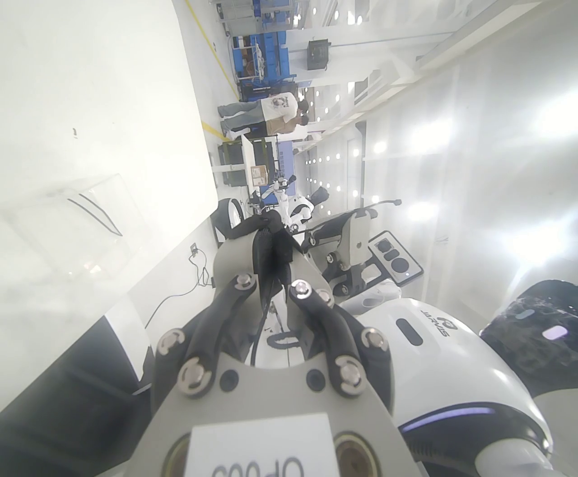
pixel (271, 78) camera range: 4996 mm.
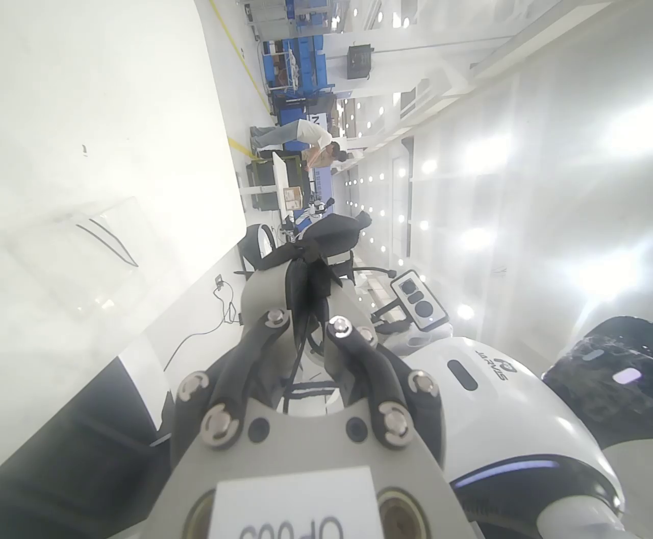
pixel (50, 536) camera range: 416 mm.
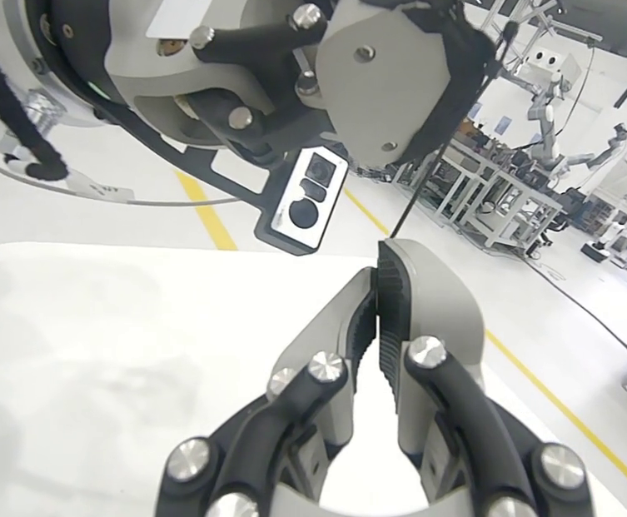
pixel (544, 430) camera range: 489 mm.
